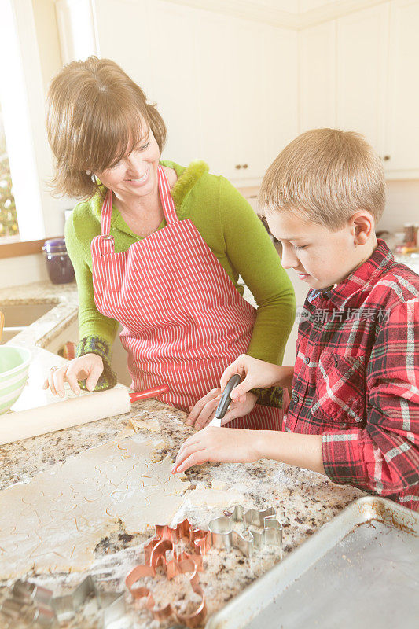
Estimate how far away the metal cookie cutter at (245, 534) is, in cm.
56.1
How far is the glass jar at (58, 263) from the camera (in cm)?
229.7
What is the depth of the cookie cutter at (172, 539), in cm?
55.8
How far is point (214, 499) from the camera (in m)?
0.647
